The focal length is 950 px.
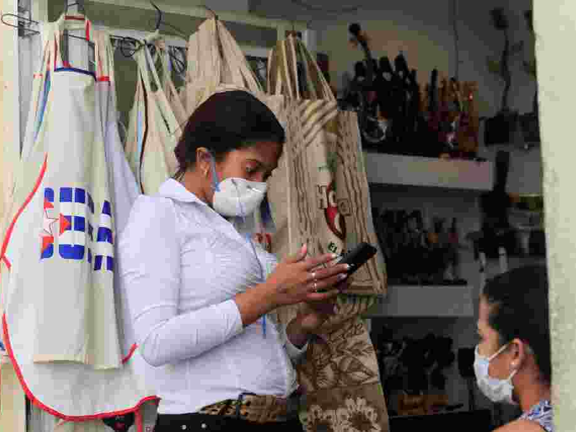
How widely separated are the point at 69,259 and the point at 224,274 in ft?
2.34

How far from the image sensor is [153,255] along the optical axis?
81.2 inches

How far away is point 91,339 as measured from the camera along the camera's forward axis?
273cm

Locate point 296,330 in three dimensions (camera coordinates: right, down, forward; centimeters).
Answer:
(2, 29, 238)

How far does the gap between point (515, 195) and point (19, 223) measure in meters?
2.85

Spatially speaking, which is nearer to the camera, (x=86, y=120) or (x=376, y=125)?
(x=86, y=120)

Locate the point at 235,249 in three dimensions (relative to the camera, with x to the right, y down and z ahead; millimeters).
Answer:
(-123, 78, 2214)

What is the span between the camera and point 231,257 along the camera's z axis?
2183 mm

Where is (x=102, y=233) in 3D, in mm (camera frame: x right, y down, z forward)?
(-546, 52, 2790)

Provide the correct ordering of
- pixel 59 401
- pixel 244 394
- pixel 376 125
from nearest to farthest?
1. pixel 244 394
2. pixel 59 401
3. pixel 376 125

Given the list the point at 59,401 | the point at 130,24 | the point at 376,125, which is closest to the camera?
the point at 59,401

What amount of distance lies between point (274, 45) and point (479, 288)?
2029mm

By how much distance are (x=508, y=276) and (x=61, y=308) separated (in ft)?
4.43

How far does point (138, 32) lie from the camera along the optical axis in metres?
3.17

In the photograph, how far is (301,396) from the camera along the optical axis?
2.99 m

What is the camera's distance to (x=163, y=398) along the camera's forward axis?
2.11 meters

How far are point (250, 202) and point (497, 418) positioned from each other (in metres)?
2.72

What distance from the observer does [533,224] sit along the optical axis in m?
4.80

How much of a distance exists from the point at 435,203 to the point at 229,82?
1.97 m

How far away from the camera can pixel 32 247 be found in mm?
2735

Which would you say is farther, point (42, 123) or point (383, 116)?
point (383, 116)

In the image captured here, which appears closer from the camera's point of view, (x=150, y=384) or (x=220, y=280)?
(x=220, y=280)

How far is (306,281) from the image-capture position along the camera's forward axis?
83.0 inches
